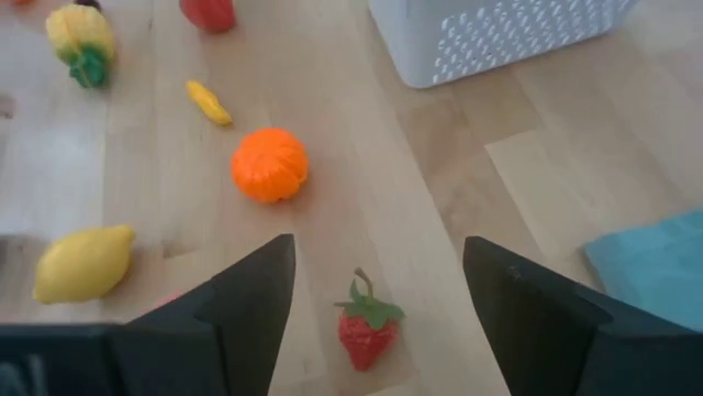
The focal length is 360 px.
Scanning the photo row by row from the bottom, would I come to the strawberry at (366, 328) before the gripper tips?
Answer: yes
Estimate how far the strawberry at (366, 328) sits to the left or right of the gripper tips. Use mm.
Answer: 2 mm to the left
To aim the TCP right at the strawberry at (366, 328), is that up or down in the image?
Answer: down
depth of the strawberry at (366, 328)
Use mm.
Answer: 184 mm
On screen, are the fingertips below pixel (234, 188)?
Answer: yes
